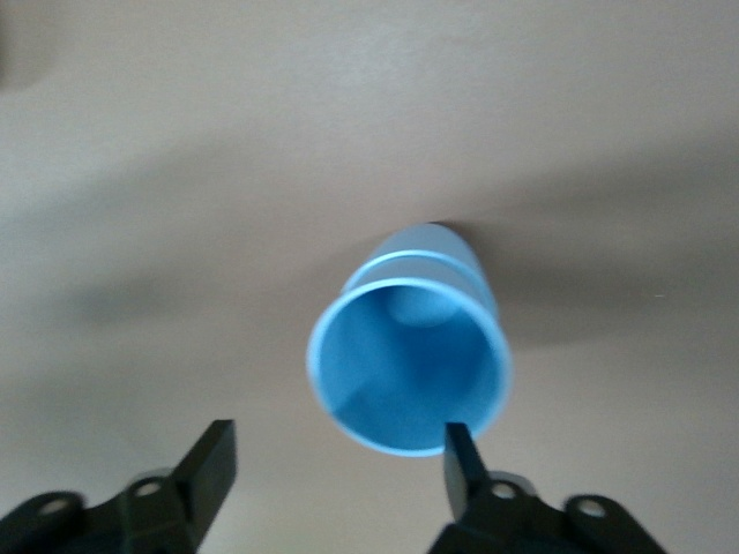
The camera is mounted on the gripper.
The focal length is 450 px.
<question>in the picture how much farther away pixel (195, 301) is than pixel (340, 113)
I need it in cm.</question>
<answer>7.9</answer>
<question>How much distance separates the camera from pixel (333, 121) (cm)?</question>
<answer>30.2</answer>
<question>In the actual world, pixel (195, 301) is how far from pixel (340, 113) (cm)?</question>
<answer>19.9</answer>
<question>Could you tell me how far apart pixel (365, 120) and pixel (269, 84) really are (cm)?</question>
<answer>7.1</answer>
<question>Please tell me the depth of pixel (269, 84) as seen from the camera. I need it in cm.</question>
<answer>30.4</answer>
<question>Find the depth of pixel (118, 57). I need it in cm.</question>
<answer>32.3</answer>
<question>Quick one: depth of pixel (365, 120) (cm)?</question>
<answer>29.6</answer>
